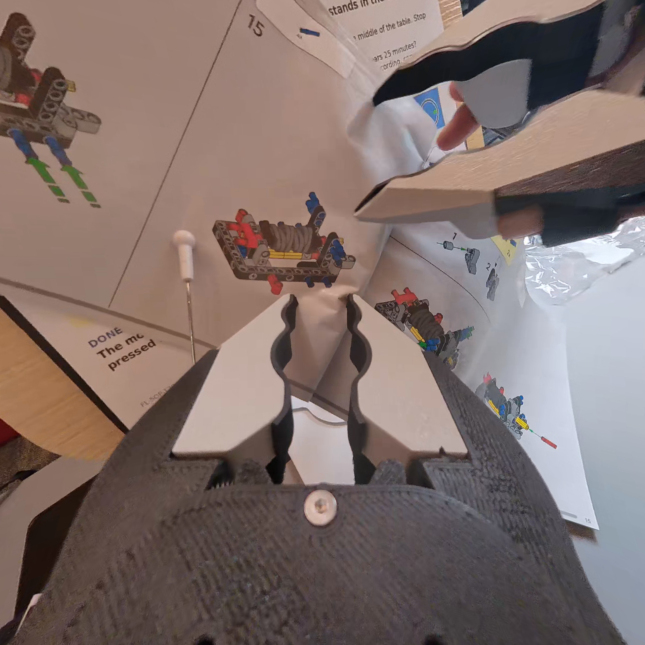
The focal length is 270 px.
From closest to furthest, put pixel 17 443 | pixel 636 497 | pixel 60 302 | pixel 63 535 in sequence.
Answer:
pixel 60 302 < pixel 636 497 < pixel 63 535 < pixel 17 443

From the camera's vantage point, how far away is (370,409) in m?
0.07

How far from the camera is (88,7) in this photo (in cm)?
10.4

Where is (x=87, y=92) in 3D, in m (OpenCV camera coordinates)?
(-0.094, -0.092, 0.109)

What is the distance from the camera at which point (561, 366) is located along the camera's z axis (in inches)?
11.17

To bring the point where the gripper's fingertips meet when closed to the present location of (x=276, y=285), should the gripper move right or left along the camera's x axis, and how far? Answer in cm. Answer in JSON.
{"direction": "left", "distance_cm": 2.5}

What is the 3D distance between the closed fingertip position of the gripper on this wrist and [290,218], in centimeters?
4.5

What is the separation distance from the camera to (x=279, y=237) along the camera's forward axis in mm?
145

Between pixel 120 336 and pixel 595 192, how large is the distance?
196 millimetres

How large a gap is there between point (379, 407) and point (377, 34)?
0.679 feet

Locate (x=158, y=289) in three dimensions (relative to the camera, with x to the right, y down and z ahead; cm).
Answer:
(-8.0, -1.6, 13.2)

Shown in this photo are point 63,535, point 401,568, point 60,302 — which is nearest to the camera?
point 401,568

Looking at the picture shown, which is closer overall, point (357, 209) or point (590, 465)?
point (357, 209)

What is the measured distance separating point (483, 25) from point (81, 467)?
20.39 inches

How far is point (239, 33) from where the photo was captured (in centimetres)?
12.3

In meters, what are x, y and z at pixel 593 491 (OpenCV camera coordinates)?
(0.212, 0.133, 0.212)

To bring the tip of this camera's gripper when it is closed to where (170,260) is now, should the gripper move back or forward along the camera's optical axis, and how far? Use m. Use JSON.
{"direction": "back", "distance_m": 0.021}

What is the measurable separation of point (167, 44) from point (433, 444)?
7.14 inches

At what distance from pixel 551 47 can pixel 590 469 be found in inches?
11.29

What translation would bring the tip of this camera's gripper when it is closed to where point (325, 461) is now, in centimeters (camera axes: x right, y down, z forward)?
(0.3, 15.3, 11.6)

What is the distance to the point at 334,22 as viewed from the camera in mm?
141

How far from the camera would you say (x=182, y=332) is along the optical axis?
13.9cm

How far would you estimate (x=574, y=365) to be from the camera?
0.923ft

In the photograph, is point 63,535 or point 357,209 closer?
point 357,209

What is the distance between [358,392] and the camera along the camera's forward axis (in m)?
0.08

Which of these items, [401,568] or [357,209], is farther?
[357,209]

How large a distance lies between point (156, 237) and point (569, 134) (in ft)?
0.54
